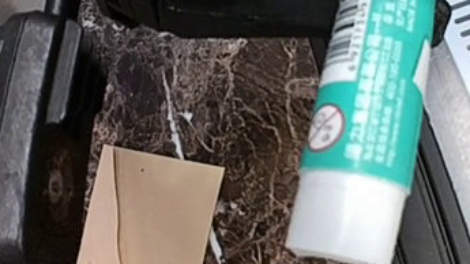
1. Suppose the envelope stays put and the small white cap located at (345, 214) gets nudged toward it. Seen from the camera, does the small white cap located at (345, 214) slide left or right?
Left.
2. Which way, leftward or rightward in the camera's view, must the envelope be slid to knock into the small white cap located at (345, 214)?
Rightward.
3. Switching sharp focus from the envelope to the small white cap located at (345, 214), should the focus distance move nearer or farther?
Nearer.
